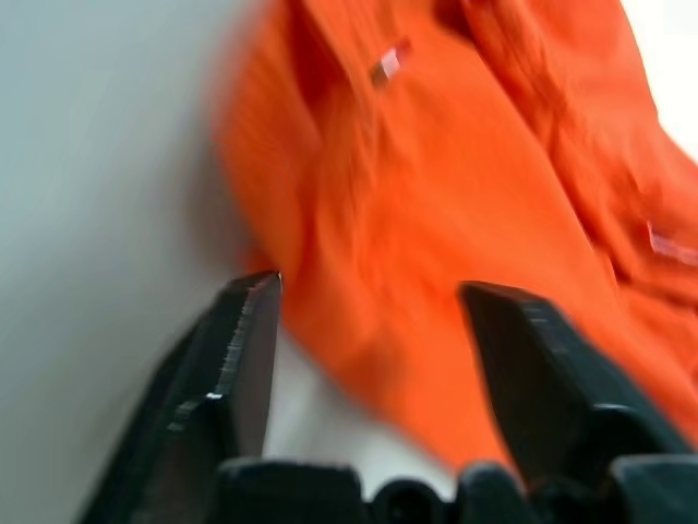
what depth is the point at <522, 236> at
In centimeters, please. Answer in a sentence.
By my estimate, the point at <522, 236> is 19.3 cm from the camera.
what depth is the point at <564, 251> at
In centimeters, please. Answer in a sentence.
By my estimate, the point at <564, 251> is 20.3 cm from the camera.
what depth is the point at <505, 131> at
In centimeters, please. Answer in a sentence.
By my estimate, the point at <505, 131> is 19.3 cm from the camera.
